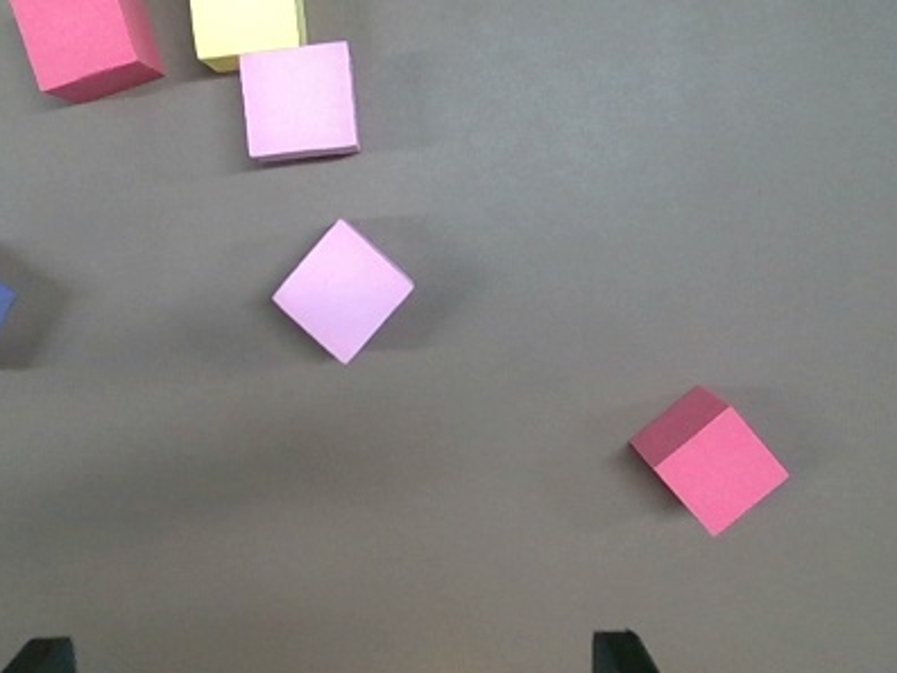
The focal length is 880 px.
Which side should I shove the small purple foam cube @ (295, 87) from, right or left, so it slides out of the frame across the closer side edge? Right
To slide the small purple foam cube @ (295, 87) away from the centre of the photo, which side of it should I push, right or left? Right
